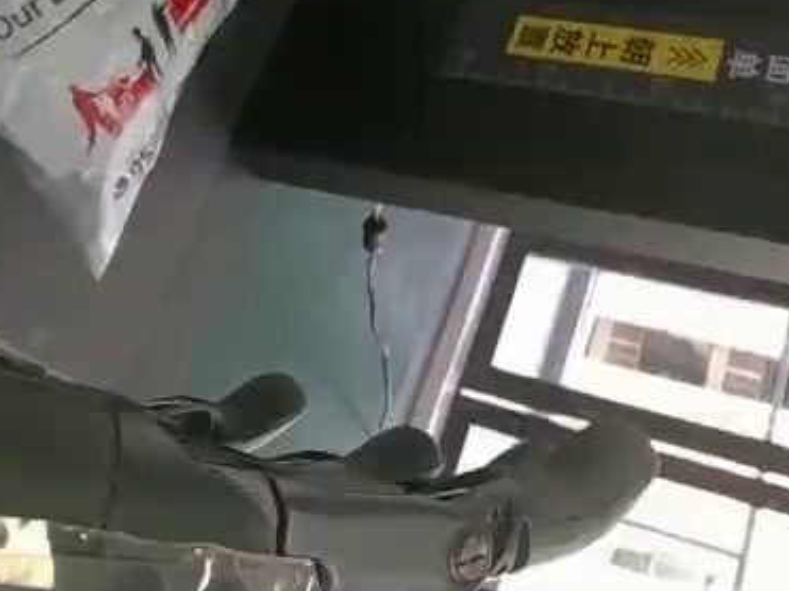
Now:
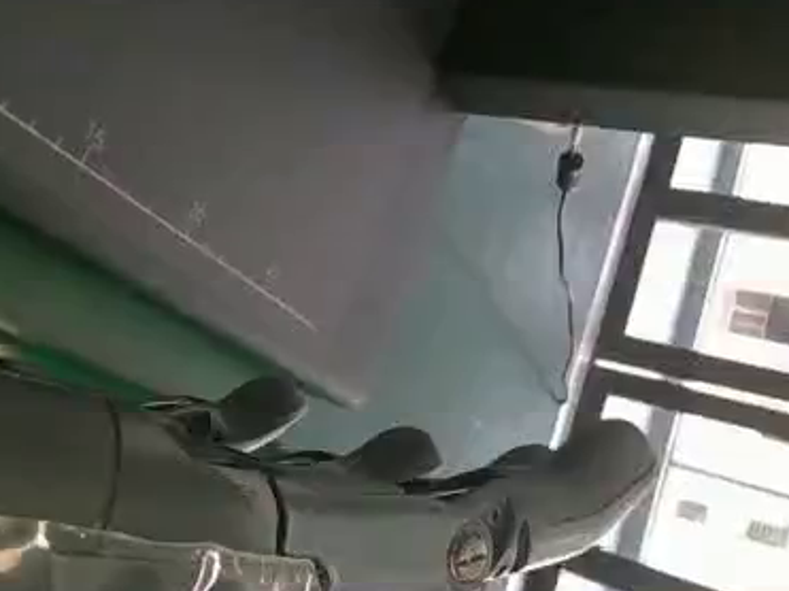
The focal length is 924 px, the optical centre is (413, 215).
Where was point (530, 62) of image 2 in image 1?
[319, 141]
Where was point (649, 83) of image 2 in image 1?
[430, 172]
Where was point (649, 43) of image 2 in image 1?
[425, 132]
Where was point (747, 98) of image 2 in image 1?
[504, 192]
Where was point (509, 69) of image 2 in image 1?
[299, 145]
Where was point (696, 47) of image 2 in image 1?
[465, 139]
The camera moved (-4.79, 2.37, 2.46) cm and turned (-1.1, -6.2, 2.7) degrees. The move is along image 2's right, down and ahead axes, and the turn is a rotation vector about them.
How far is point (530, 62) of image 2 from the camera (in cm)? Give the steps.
Match in image 1: (319, 141)
Lens distortion: small
Corrected for the turn = (319, 141) rotated by (1.1, 6.2, -2.7) degrees = (415, 126)
Parallax in x = 415 − 530 = -115 px
Pixels from centre = 415 − 413 = 2 px
Depth = (focal length × move right − pixels from centre × move ahead) / parallax = (924 × (-4.79) − 2 × 2.46) / (-115) = (-4425.96 − 4.92) / (-115) = -4430.88 / (-115) = 38.5 cm
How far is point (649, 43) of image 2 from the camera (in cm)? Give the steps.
Match in image 1: (425, 132)
Lens distortion: small
Corrected for the turn = (425, 132) rotated by (1.1, 6.2, -2.7) degrees = (521, 111)
Parallax in x = 521 − 649 = -128 px
Pixels from centre = 521 − 413 = 108 px
Depth = (focal length × move right − pixels from centre × move ahead) / parallax = (924 × (-4.79) − 108 × 2.46) / (-128) = (-4425.96 − 265.68) / (-128) = -4691.64 / (-128) = 36.7 cm
